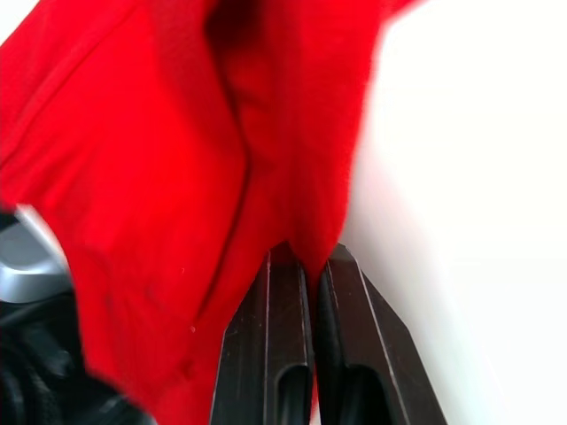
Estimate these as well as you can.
Input: Which is closest to the camera between the spot at (333, 270) and the spot at (248, 116)?
Output: the spot at (333, 270)
Input: What's the 3D distance the spot at (248, 116) to the spot at (95, 173)? No need to be exact. Spell it out.
Output: seven centimetres
Input: distance from camera to the spot at (318, 289)? No need to be exact. Spell it out.
Output: seven centimetres
Input: Give me the range from the camera to the spot at (97, 27). No need to be exact. Spell it out.
Output: thirteen centimetres
Input: Estimate the distance from the camera to the spot at (95, 173). No need to be exact. Spell it out.
Output: thirteen centimetres
Input: From where the camera stands, is the spot at (314, 287) or the spot at (216, 274) closer?
Output: the spot at (314, 287)
